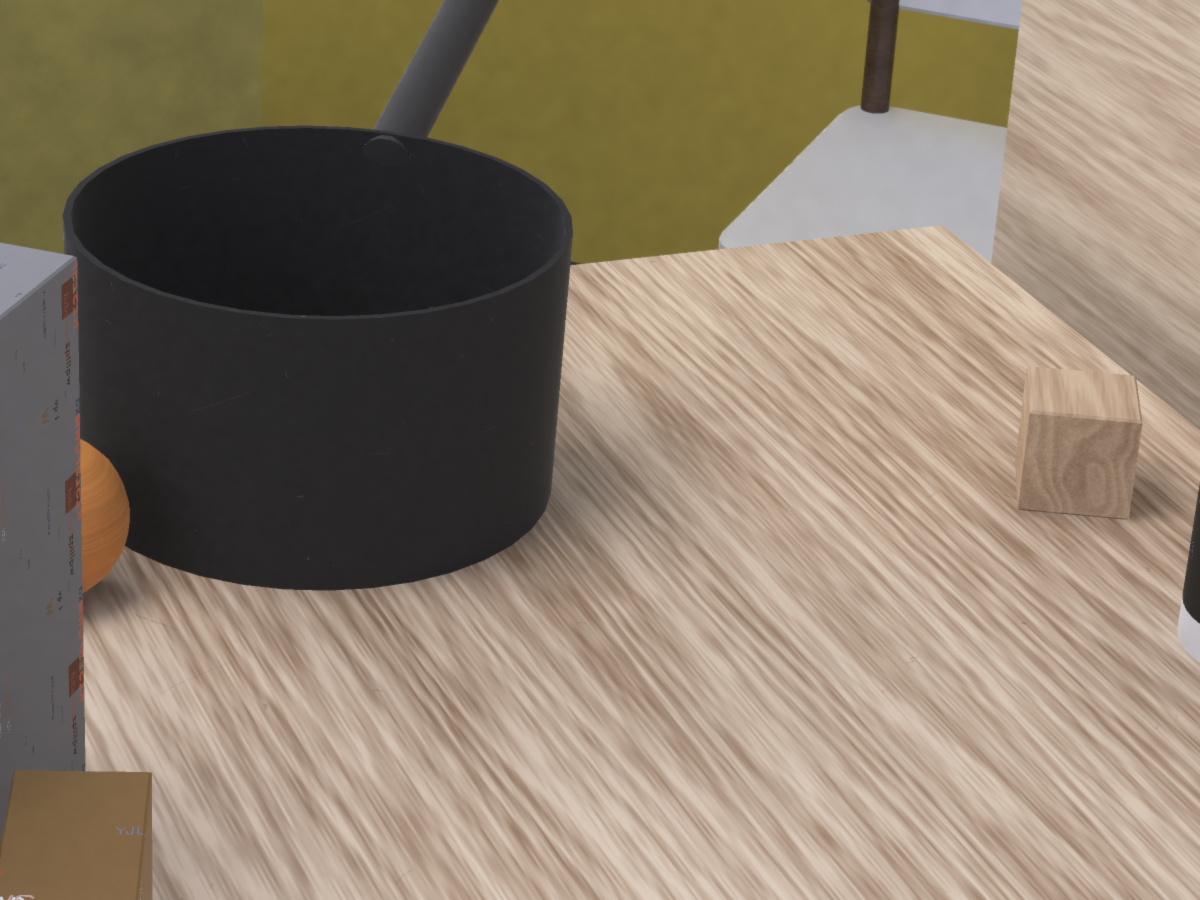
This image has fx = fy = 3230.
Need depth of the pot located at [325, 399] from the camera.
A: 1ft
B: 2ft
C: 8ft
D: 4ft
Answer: D
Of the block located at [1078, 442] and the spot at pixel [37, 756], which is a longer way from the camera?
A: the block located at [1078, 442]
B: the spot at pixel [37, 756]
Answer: A
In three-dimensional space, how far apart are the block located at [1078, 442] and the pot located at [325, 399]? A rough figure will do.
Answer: 1ft.
